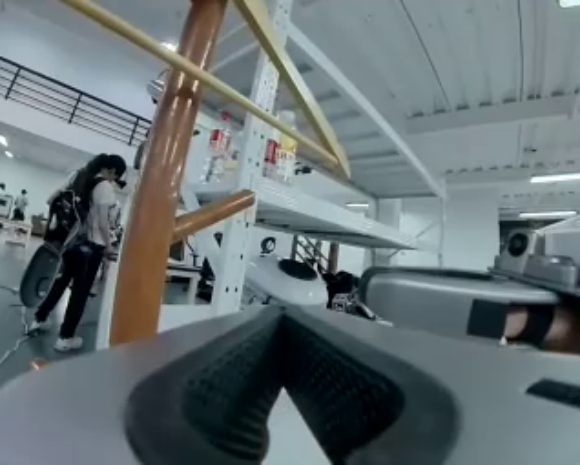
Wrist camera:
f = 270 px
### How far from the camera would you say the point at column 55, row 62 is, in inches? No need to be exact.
The camera is 140 inches from the point at column 55, row 62.

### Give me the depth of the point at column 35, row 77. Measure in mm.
Maybe 3462 millimetres.

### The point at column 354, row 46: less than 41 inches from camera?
nope

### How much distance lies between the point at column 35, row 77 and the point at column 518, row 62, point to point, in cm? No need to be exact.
They're about 714 centimetres apart.

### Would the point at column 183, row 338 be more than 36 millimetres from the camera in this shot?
yep

